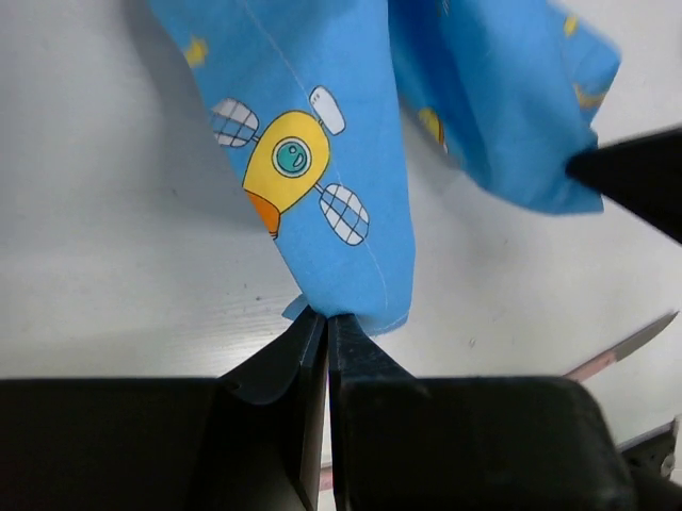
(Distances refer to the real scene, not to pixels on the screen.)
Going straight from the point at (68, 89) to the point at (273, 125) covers 120 mm.
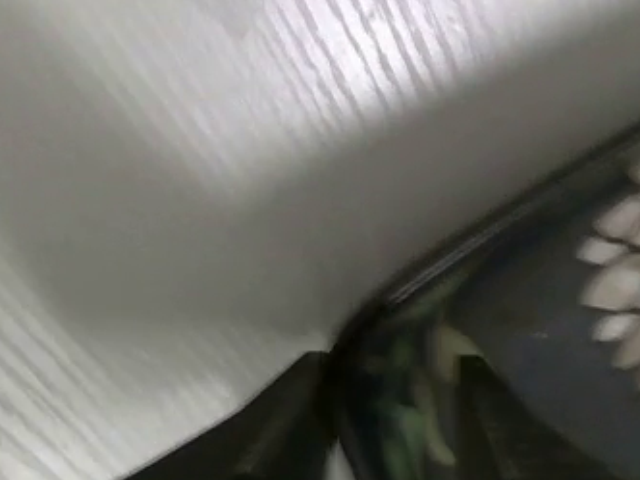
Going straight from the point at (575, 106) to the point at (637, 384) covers 73 mm.
